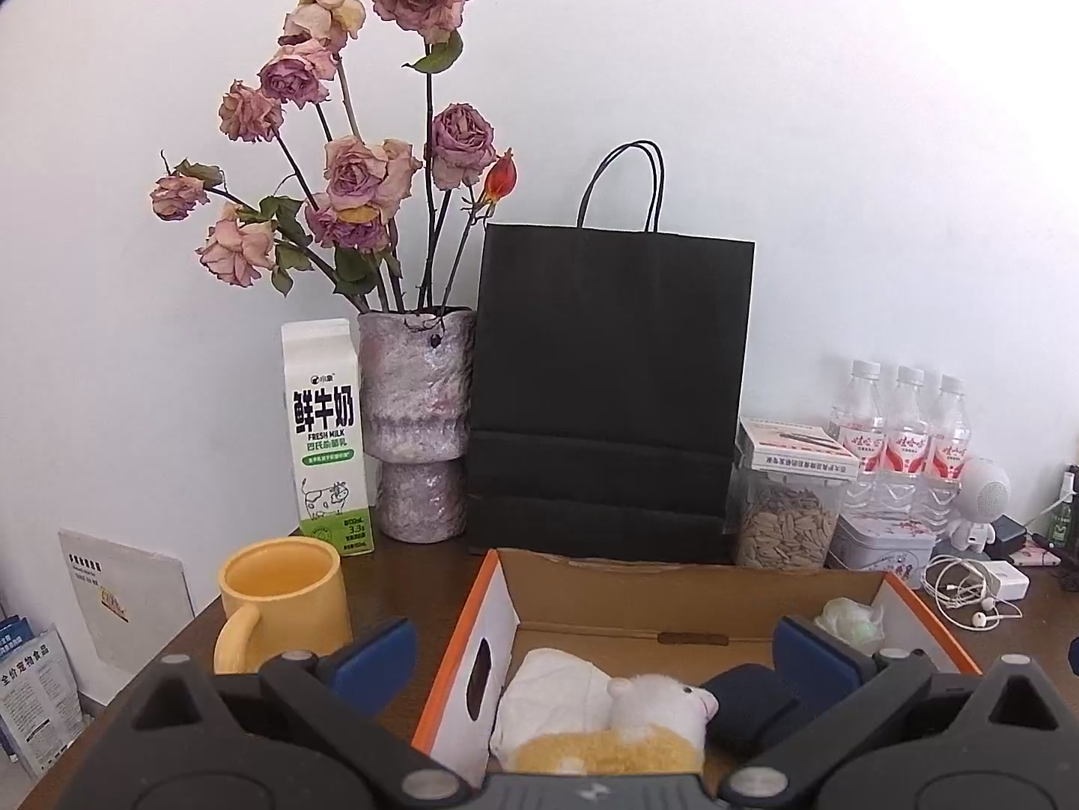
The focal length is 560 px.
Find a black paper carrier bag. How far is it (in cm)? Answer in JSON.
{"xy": [609, 342], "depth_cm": 50.4}
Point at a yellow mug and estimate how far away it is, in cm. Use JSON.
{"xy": [293, 599], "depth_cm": 32.3}
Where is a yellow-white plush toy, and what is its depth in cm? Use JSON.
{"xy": [659, 715], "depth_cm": 28.6}
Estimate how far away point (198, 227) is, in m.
0.571
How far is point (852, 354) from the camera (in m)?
0.594
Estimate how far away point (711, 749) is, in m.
0.315
